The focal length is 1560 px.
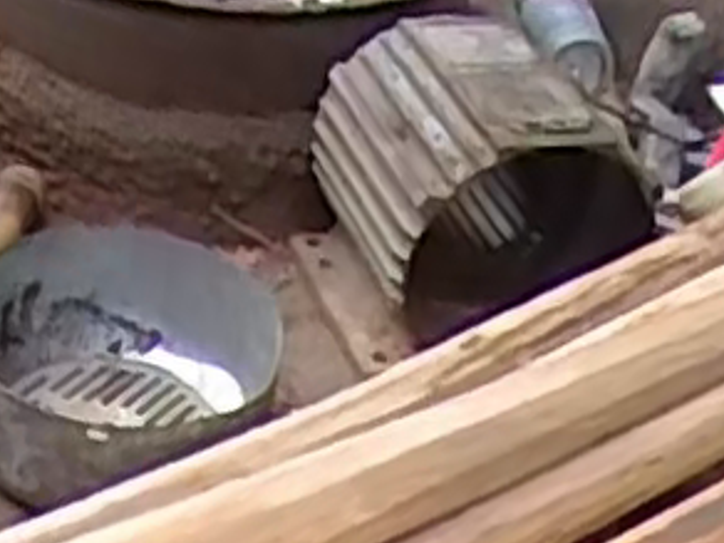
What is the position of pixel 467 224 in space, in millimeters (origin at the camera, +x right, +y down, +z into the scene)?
(69, -31, 1039)

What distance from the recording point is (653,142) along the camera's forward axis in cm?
115.2

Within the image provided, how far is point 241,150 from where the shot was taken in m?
1.045

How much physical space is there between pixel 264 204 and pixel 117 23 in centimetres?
15.6

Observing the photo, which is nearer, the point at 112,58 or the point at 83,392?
the point at 83,392

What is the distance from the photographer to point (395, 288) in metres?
0.922

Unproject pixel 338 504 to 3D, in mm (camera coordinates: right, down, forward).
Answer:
(-10, 98, 660)

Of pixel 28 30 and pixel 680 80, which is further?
pixel 680 80

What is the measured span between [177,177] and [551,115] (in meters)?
0.271

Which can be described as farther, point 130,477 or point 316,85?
point 316,85

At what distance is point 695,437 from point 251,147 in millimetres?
393

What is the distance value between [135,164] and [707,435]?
1.448 feet

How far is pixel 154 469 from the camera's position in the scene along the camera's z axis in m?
0.749

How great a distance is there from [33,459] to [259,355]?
0.626 feet

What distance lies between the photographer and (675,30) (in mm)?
1210

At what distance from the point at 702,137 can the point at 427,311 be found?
0.940 feet

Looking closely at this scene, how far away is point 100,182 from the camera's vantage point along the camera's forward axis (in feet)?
3.421

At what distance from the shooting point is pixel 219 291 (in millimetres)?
907

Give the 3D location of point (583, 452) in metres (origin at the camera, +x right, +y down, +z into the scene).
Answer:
(0.102, 0.084, 0.736)

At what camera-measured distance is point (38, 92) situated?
1.042 m

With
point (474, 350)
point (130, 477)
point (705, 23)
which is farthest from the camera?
point (705, 23)

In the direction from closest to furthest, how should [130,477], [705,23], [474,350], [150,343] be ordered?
[130,477]
[474,350]
[150,343]
[705,23]

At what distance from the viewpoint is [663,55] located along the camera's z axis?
121.9 centimetres
